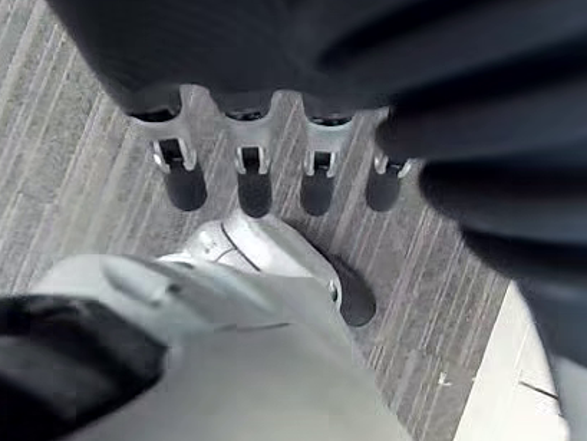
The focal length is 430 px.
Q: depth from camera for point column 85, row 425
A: Looks like 97 mm.
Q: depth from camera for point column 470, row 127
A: Looks like 61 mm.
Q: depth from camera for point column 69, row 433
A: Looks like 94 mm.
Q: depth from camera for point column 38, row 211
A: Looks like 579 mm.
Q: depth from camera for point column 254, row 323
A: Looks like 169 mm.
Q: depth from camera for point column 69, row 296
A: Looks like 140 mm.
